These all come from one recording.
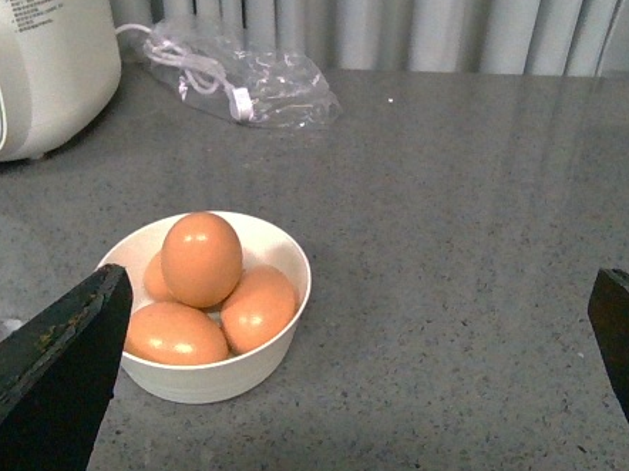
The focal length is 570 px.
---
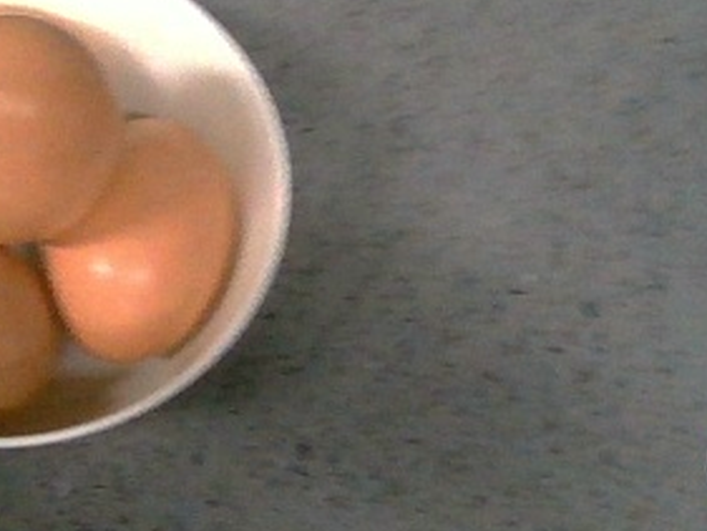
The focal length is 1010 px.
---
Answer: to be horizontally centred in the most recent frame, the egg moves right.
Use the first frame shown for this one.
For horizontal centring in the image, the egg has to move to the right.
